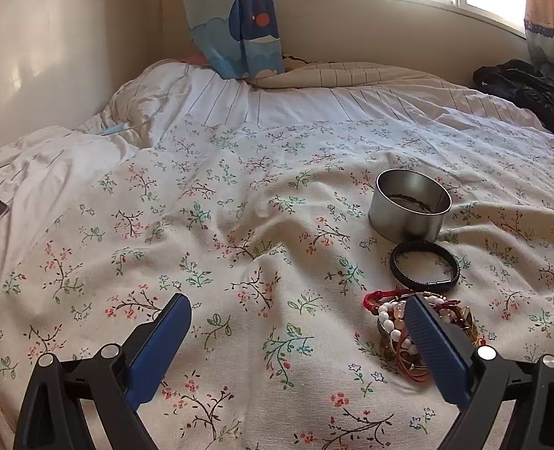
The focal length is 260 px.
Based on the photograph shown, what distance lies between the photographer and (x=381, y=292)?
226 millimetres

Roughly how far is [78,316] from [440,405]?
30.8 cm

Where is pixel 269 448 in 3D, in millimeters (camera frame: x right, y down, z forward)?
(-8, 137, 119)

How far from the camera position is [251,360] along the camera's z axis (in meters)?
0.185

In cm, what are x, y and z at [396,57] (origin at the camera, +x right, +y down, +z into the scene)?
(51.0, -73.6, 90.3)

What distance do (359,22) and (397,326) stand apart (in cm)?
117.6

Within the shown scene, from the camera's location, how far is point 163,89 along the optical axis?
644mm

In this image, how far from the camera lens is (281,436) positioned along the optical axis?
0.412ft

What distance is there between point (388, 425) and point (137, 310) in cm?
21.6

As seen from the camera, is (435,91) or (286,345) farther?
(435,91)

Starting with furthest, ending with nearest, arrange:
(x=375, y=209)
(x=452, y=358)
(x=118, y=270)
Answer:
(x=375, y=209) > (x=118, y=270) > (x=452, y=358)

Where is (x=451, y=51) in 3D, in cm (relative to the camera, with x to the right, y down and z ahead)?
(78.8, -80.9, 82.5)

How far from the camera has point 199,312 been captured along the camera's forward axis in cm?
20.8

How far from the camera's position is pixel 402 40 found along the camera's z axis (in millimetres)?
852

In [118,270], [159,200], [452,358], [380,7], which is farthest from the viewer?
[380,7]

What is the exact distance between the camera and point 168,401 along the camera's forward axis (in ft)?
0.501

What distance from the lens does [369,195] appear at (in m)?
0.354

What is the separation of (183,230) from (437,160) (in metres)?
0.426

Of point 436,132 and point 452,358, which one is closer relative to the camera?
point 452,358

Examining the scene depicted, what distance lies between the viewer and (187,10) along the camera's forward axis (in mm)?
698

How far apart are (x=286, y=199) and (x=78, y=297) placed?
271 mm

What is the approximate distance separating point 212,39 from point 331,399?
1.026m

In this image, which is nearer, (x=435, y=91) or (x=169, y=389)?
(x=169, y=389)
